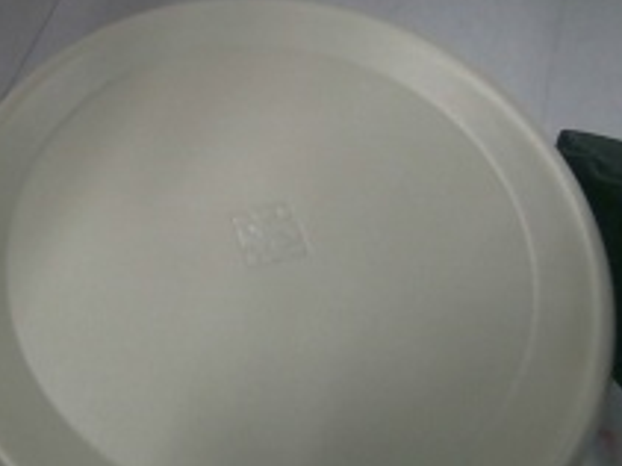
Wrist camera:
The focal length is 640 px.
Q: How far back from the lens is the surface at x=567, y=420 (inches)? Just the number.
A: 2.7
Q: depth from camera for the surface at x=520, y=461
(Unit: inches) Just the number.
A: 2.6
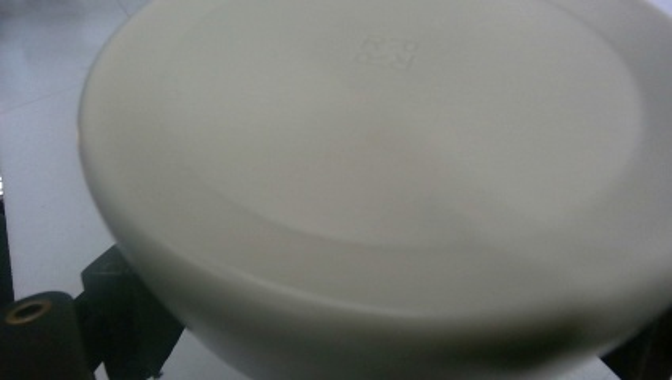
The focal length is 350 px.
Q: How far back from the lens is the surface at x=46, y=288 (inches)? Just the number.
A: 5.8
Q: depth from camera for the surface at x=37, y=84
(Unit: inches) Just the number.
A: 9.3
